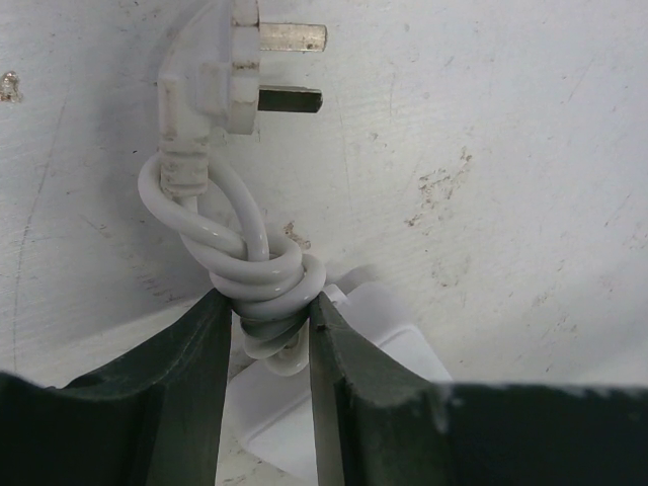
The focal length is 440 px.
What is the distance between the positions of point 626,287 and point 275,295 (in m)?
0.290

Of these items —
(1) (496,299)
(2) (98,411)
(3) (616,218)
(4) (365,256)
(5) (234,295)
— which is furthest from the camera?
(3) (616,218)

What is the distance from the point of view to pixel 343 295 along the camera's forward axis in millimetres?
170

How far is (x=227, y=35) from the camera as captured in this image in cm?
9.8

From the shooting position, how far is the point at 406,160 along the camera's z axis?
17.0 centimetres

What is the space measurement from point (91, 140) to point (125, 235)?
0.099 ft

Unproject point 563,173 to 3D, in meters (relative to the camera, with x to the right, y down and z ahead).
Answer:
(0.115, -0.033, 0.221)

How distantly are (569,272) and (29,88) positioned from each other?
279 millimetres

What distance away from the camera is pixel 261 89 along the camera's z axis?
12.0 centimetres

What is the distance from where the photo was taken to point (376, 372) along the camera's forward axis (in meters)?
0.073

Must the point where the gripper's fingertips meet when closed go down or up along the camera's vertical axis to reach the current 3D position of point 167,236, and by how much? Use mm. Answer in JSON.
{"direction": "up", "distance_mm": 21}

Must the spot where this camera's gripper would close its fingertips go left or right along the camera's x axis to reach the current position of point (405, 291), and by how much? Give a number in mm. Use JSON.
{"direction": "right", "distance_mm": 56}

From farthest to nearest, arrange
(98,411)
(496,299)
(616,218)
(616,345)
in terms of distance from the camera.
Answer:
(616,345), (616,218), (496,299), (98,411)

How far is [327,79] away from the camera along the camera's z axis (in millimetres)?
139

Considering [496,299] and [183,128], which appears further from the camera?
[496,299]

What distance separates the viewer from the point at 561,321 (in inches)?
11.60

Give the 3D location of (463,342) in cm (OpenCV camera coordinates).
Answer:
(7.7, 5.5, 25.0)

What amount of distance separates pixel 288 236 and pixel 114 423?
0.389ft

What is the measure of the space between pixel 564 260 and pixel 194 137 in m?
0.231

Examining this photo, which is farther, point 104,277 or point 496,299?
point 496,299

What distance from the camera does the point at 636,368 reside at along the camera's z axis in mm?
403

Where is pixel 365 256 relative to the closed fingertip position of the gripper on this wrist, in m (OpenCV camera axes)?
(0.035, -0.013, 0.035)

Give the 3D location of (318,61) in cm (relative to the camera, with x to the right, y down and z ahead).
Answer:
(-0.2, -5.6, 13.5)

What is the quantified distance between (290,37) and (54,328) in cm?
11.3

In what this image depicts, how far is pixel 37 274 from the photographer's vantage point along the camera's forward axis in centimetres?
12.1

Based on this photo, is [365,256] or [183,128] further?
[365,256]

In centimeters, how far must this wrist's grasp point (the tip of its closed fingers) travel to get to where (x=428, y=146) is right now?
8.4
